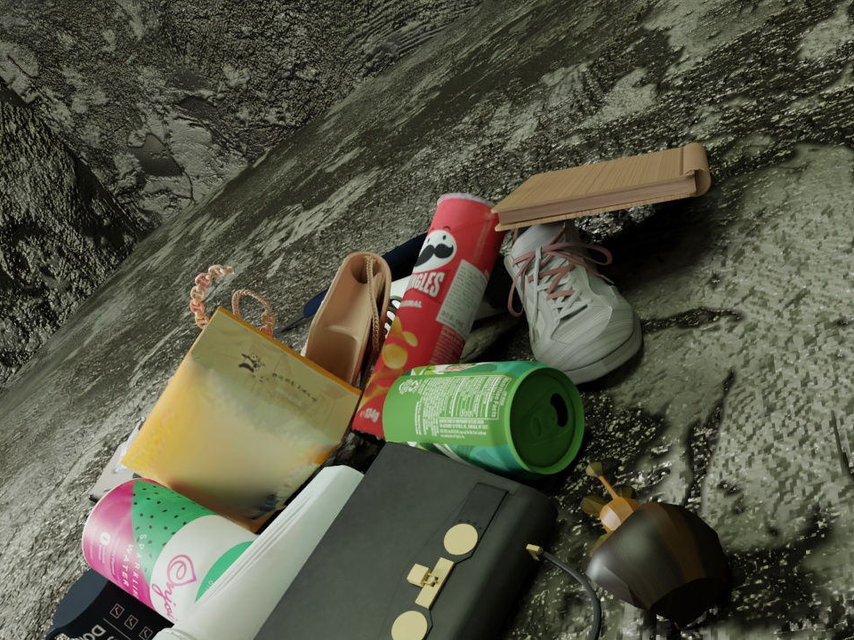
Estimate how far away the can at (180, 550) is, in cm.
68.0
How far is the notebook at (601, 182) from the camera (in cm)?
72.4
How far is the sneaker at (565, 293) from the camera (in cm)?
69.1
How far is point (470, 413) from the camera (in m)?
0.565
